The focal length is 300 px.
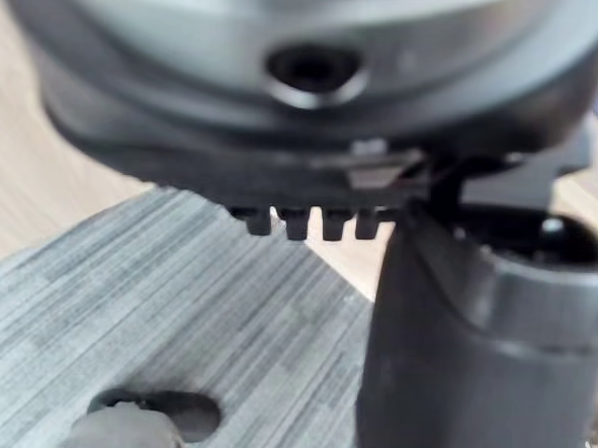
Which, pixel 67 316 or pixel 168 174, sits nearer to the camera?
pixel 168 174

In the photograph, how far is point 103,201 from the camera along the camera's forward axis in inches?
21.61

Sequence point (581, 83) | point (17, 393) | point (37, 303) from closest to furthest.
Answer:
1. point (581, 83)
2. point (17, 393)
3. point (37, 303)

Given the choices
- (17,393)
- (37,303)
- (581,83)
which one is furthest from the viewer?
(37,303)

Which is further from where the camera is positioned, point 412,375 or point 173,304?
point 173,304

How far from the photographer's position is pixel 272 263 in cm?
61.5

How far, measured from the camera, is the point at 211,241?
0.610 m

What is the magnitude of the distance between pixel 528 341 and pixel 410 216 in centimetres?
3.2

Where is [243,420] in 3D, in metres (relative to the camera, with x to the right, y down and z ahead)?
(-0.093, 0.328, 0.487)

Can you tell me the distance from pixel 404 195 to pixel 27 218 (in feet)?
1.912

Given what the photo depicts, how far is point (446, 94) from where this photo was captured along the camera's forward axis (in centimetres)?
4.7

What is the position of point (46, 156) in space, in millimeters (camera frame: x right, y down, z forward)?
(-322, -85, 409)

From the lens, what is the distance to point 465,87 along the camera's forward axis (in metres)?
0.046

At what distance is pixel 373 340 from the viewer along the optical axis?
0.074m

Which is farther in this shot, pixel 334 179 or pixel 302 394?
pixel 302 394

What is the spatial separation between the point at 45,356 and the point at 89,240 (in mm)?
199

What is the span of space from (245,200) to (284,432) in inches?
21.62

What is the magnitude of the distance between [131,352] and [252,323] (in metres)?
0.200

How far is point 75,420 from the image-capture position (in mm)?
448

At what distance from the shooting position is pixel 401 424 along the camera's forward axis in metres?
0.062

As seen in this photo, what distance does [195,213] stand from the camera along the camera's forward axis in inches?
24.76

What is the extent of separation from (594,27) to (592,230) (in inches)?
1.23

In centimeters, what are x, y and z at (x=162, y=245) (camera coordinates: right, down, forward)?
(-25.9, 4.3, 58.9)
